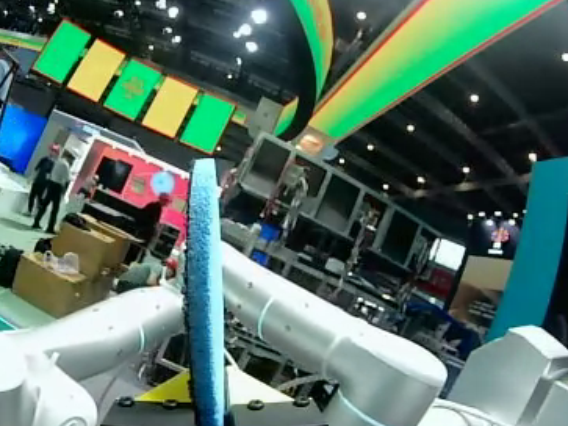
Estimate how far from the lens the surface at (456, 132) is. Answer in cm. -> 582.2 centimeters
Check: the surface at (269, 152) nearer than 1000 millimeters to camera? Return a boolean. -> false
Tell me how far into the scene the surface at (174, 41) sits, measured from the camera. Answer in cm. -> 629.0 centimeters
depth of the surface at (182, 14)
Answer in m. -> 5.453 meters
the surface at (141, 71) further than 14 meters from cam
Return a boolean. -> false
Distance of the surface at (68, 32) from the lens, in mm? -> 5534 millimeters
